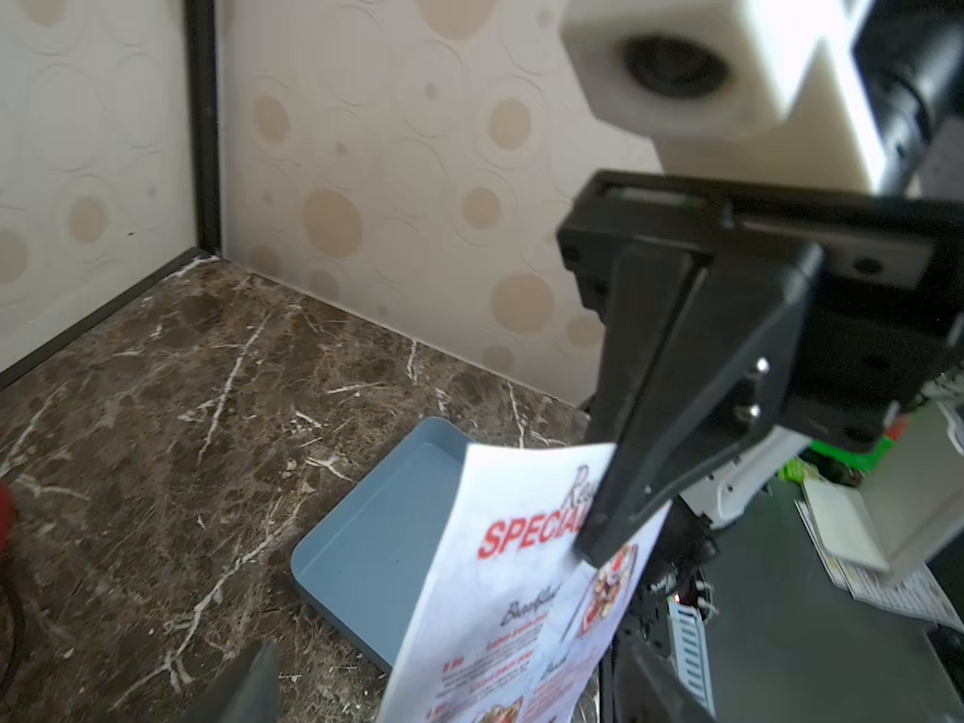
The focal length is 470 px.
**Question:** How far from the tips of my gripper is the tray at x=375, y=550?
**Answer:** 43.2cm

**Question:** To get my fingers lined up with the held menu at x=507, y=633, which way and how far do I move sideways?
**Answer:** right by 1.5cm

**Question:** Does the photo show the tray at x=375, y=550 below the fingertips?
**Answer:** no

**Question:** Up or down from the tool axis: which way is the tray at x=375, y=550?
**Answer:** down

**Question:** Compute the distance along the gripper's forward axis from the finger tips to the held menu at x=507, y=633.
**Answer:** 1.9cm

